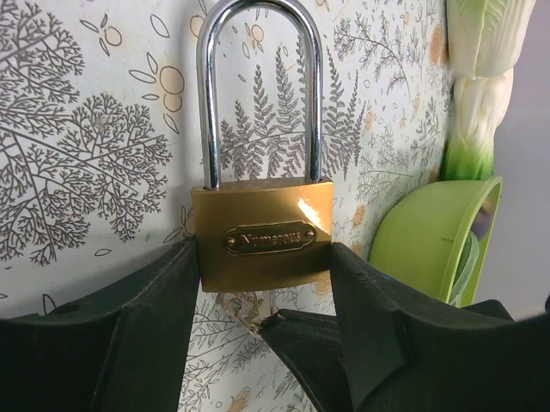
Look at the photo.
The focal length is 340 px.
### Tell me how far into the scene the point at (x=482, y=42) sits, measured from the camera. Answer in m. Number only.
0.344

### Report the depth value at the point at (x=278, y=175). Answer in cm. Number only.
18.9

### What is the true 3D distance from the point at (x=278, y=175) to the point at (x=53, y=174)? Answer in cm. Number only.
11.3

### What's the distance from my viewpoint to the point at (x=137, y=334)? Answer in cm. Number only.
8.0

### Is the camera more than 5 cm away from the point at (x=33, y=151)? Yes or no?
yes

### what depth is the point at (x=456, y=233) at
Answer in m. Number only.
0.272

